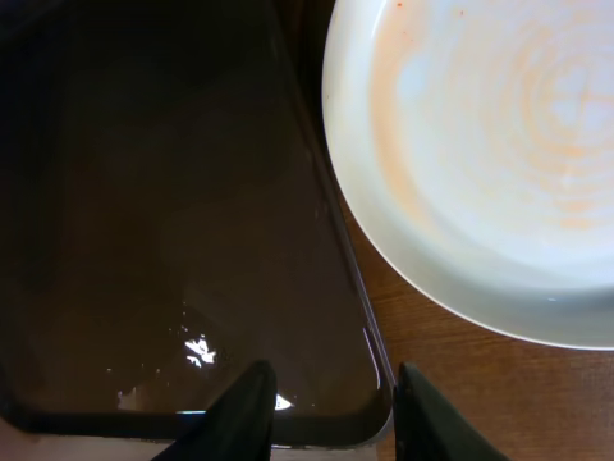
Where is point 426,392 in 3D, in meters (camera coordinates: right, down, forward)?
(0.022, 0.030, 0.075)

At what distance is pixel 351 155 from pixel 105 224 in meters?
0.187

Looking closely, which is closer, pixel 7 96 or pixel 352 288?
pixel 352 288

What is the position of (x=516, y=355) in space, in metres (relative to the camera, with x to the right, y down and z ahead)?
(0.103, 0.061, 0.197)

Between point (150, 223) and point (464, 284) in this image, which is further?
point (150, 223)

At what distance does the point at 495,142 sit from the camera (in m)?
0.168

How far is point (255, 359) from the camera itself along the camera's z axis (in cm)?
26.5

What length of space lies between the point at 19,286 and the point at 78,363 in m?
0.077

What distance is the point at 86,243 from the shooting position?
29.7 cm

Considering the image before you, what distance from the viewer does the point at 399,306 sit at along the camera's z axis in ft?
0.702

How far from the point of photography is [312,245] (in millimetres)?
221

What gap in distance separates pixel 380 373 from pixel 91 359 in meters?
0.239

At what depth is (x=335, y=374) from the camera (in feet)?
0.796

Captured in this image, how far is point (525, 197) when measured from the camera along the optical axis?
0.559ft

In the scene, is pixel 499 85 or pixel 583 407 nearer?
pixel 499 85

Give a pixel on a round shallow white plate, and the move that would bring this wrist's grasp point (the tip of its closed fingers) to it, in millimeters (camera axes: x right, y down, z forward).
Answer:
[540,154], offset (90, -66, 68)

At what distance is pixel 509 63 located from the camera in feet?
0.517
